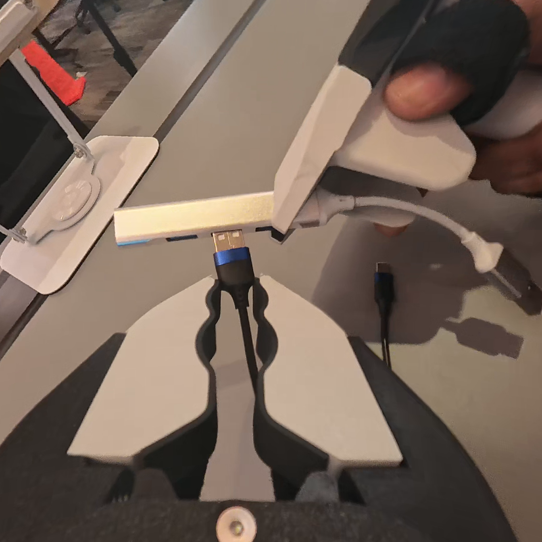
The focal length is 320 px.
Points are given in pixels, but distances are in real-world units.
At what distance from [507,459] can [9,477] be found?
0.622 ft

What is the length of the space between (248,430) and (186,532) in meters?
0.159

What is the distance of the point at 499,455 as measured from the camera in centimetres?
15.2

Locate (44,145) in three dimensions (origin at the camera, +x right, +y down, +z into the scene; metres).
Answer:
(-0.712, -0.383, 0.989)

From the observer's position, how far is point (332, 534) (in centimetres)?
4.6

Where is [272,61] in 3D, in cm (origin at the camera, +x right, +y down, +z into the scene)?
(-0.3, -23.5, 40.1)

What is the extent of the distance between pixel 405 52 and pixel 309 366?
0.356ft

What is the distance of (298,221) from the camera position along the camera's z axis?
0.135 metres

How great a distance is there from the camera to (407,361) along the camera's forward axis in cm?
18.5

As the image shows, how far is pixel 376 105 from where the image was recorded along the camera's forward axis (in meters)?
0.127

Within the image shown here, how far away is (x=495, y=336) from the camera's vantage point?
0.179m

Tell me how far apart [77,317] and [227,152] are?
0.732 ft

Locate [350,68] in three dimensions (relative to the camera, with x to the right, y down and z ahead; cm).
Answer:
(2.5, -6.5, 11.8)

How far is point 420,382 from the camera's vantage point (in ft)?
0.584

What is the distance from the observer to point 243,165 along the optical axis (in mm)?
325

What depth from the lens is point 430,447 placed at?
0.216ft
